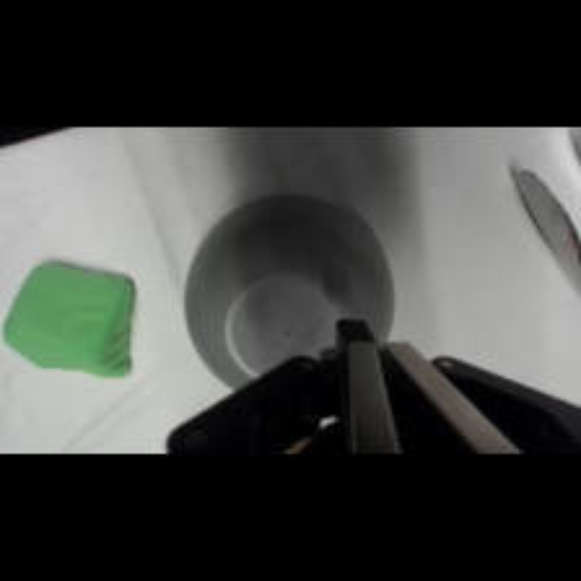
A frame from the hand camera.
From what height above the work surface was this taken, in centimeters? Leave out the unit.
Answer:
25.7
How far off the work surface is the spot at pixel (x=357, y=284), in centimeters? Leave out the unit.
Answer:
5.5
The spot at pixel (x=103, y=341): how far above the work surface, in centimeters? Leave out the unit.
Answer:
3.6
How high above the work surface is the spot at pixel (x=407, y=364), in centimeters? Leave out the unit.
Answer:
16.6
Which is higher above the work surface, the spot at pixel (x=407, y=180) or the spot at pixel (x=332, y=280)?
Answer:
spot at pixel (x=332, y=280)
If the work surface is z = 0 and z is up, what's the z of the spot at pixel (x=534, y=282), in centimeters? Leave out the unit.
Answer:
0.0
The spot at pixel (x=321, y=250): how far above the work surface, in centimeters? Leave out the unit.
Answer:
5.4
